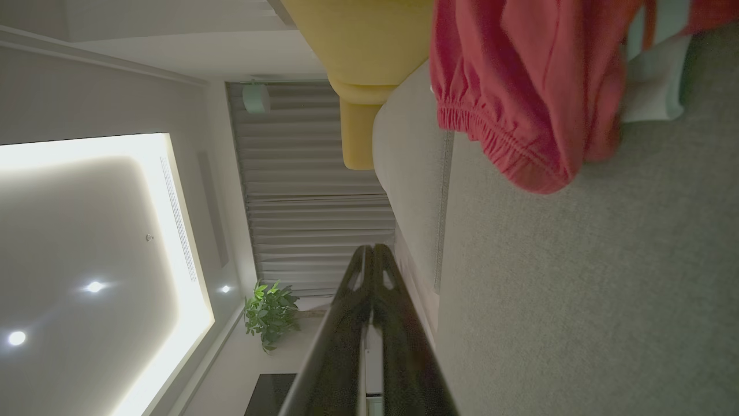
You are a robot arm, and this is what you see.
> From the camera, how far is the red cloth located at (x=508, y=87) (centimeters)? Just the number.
12.3
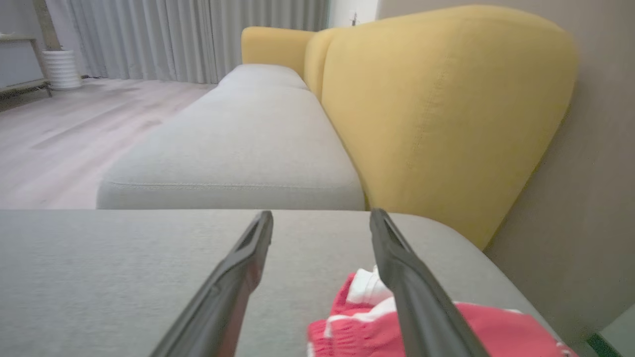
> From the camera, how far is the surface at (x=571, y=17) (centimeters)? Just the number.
37.7
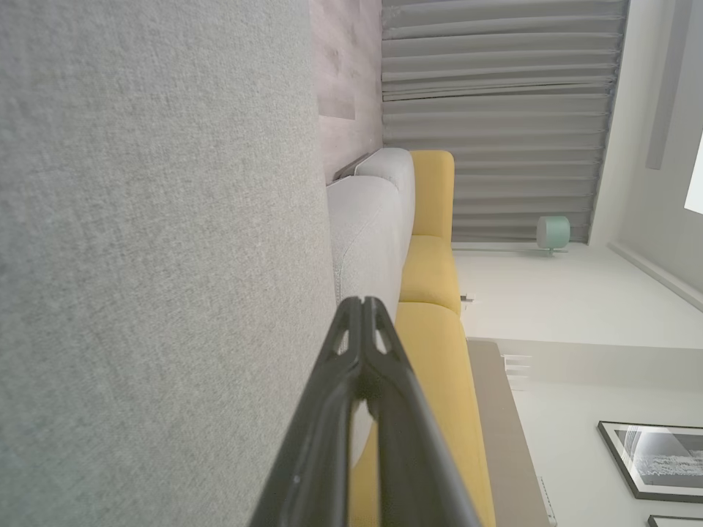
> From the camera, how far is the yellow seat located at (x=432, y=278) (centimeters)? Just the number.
203.4
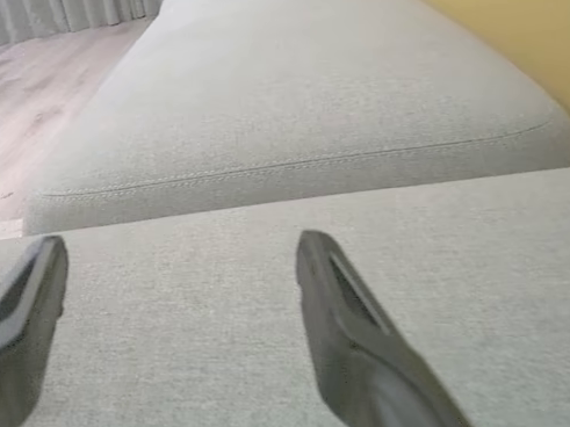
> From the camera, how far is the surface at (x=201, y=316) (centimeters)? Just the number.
27.6
